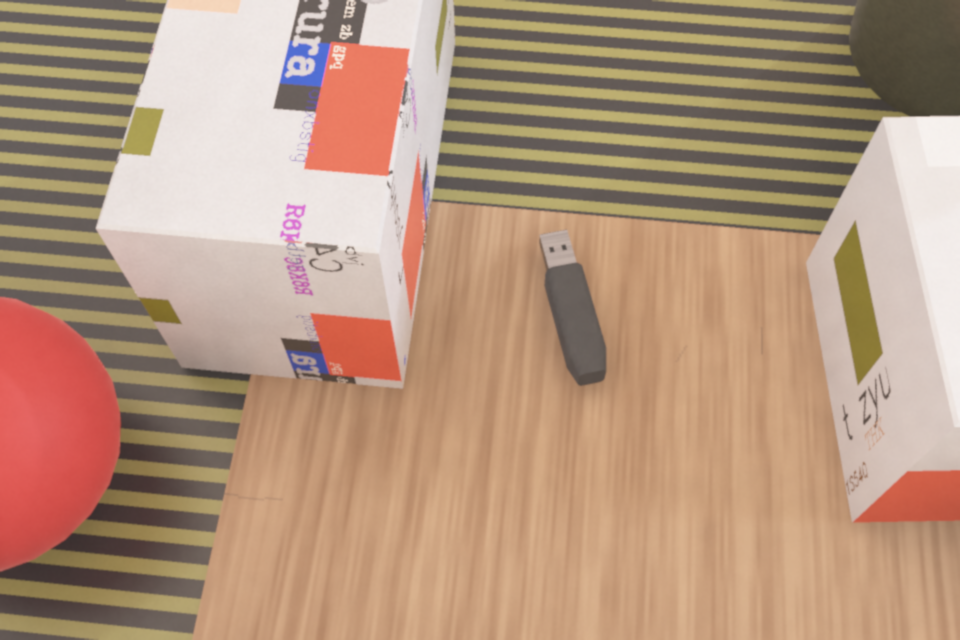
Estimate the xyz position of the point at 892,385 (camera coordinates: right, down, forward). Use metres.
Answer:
(0.094, 0.015, 0.244)

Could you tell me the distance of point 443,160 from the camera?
0.325 metres

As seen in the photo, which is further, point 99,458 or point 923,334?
point 99,458

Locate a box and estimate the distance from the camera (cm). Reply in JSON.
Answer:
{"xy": [284, 183], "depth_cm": 23.3}

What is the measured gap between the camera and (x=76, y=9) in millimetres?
354

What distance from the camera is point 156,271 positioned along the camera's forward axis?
0.801ft

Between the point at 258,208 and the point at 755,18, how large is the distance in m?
0.197

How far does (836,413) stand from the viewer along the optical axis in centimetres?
28.3

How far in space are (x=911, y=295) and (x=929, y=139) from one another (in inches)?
1.50

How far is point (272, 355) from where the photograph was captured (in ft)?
0.918

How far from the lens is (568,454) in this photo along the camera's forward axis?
282 mm

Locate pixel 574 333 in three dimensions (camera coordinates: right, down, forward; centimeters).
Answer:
(2.5, 0.4, 28.5)

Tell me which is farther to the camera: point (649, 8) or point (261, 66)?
point (649, 8)

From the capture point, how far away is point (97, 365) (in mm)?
255

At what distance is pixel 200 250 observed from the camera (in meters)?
0.233

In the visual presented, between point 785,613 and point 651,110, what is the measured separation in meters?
0.156

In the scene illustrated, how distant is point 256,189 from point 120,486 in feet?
0.318
